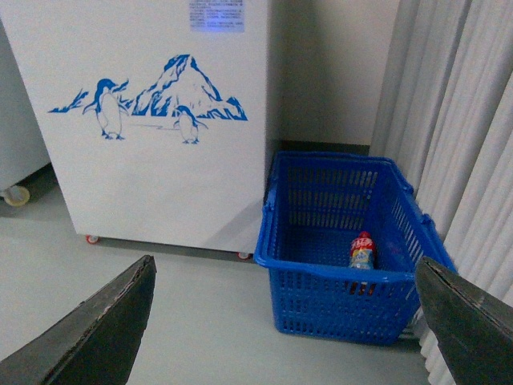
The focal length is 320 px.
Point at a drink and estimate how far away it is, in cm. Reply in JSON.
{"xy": [364, 250], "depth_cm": 81.7}
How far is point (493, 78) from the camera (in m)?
0.439
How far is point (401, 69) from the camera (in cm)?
88.5
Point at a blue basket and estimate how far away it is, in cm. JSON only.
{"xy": [321, 297], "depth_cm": 61.3}
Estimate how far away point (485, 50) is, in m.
0.458
